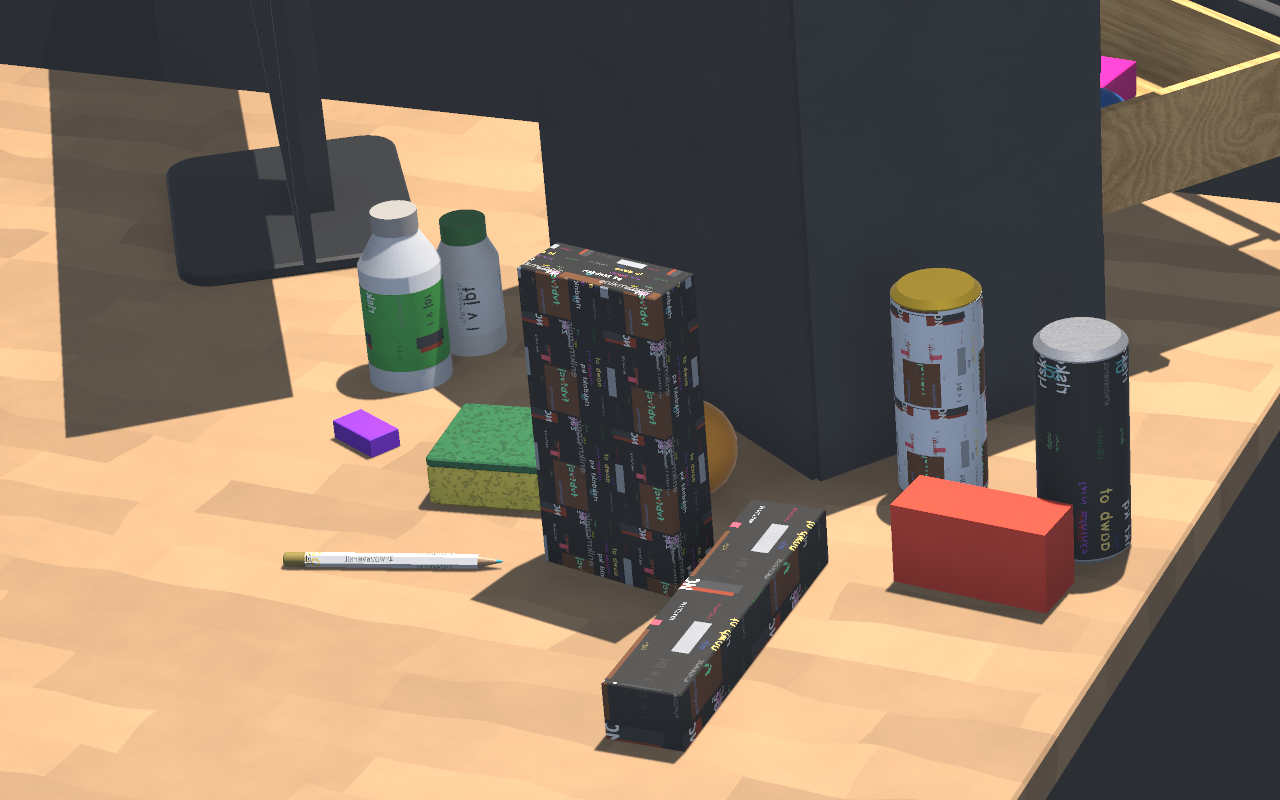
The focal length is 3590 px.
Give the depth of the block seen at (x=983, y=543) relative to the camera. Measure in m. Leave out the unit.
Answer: 1.99
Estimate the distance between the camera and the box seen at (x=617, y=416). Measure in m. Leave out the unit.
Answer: 2.01
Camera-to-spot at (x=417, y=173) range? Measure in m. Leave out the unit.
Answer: 2.63
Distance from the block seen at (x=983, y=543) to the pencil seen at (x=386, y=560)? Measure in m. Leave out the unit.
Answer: 0.35
